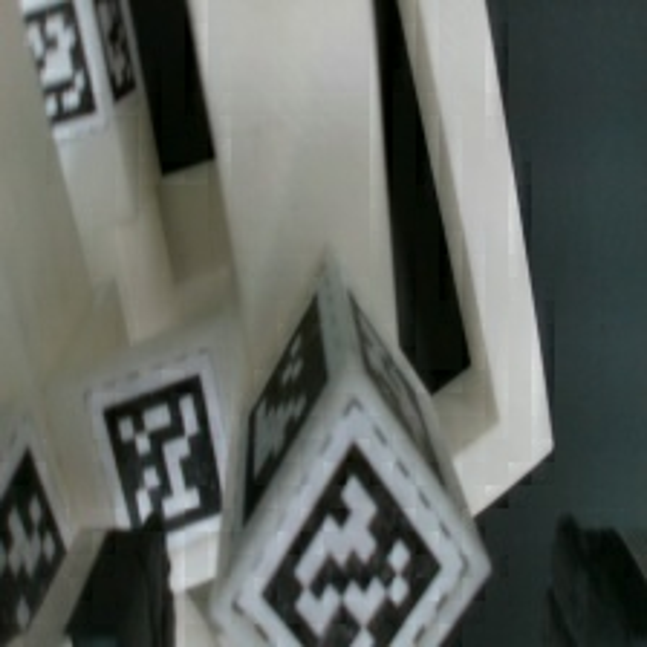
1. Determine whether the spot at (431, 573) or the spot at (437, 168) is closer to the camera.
the spot at (431, 573)
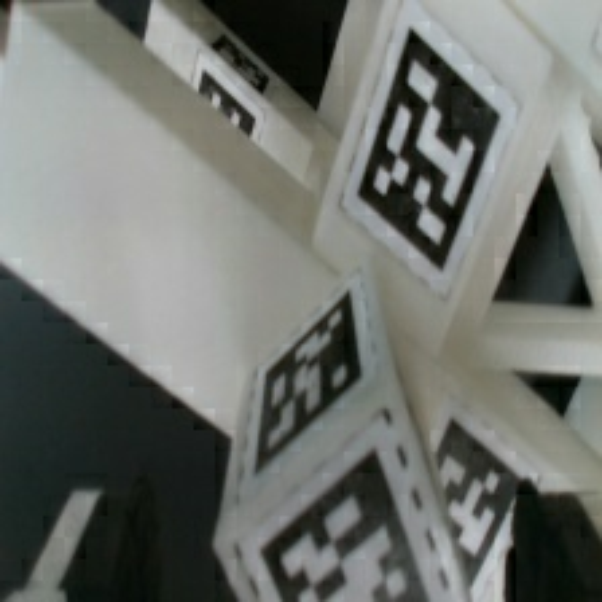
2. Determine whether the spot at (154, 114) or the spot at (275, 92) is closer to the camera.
the spot at (154, 114)
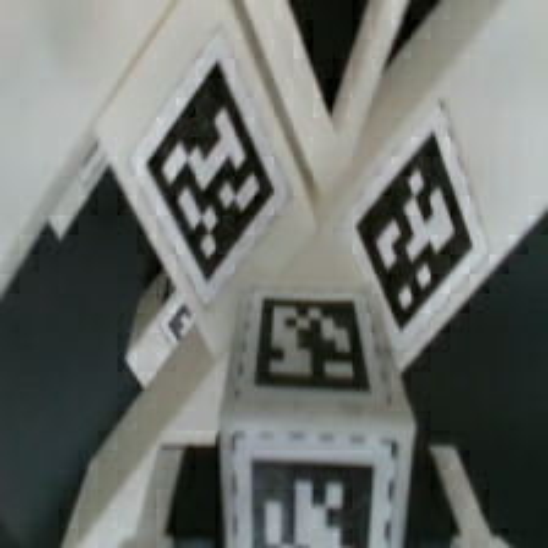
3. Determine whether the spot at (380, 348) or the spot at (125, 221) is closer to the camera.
the spot at (380, 348)
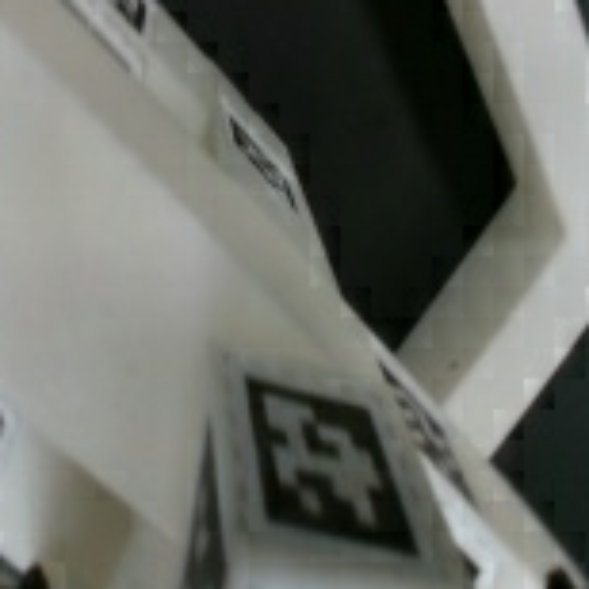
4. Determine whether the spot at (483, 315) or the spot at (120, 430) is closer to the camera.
the spot at (120, 430)
